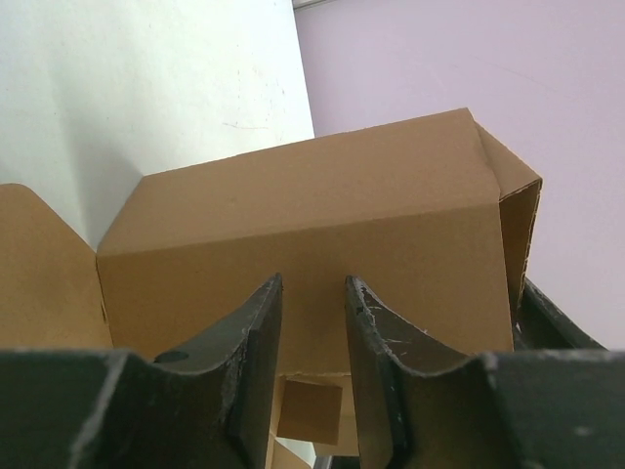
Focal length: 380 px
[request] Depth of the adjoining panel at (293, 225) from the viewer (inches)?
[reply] 6.4
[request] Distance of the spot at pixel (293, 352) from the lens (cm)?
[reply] 17.6
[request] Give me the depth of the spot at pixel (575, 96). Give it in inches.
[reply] 26.7
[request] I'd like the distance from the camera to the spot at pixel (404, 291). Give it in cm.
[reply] 16.0
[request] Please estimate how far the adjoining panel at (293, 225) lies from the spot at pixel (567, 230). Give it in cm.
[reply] 74.5
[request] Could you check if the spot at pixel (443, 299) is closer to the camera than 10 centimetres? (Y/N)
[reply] N
